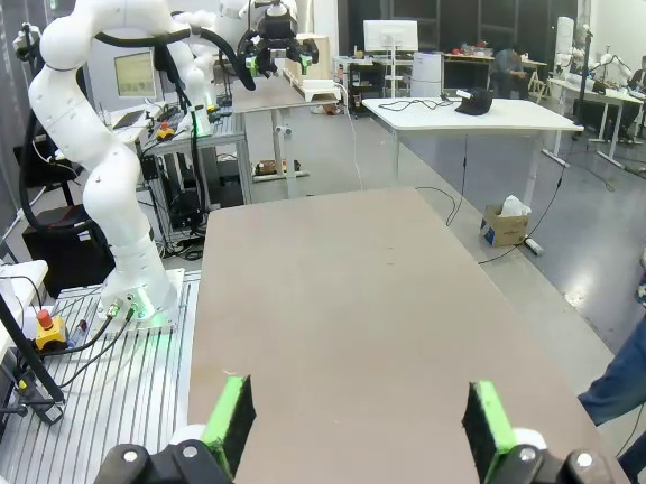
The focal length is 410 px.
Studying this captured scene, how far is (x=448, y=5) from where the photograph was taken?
5451 mm

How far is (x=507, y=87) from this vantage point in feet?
16.967

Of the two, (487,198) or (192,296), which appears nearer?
(192,296)

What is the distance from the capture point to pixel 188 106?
2.108 metres

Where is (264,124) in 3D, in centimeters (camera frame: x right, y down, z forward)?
(-62.0, -123.6, 410.4)

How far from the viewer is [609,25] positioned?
4.404 m

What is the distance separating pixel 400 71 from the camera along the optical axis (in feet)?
16.716

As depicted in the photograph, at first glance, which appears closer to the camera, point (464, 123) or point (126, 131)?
point (464, 123)

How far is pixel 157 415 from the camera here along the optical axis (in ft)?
2.296

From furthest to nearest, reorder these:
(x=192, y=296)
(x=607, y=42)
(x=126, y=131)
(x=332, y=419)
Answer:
1. (x=607, y=42)
2. (x=126, y=131)
3. (x=192, y=296)
4. (x=332, y=419)

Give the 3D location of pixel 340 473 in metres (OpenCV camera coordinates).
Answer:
(0.022, 0.302, 0.467)

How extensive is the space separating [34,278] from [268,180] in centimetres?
242.6

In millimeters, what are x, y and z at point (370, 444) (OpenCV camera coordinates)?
(65, 277, 503)

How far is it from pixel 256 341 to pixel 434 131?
143.4 centimetres

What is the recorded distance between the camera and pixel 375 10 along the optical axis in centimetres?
545.8

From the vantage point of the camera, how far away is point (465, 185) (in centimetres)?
317.5

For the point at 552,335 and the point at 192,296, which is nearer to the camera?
the point at 192,296

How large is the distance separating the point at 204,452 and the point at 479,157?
4026mm

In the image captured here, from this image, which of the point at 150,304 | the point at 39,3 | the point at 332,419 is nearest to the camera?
the point at 332,419

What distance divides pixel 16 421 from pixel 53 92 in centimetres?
70.0

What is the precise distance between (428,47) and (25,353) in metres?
6.668

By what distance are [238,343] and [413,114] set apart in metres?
1.594

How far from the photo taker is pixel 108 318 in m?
0.854
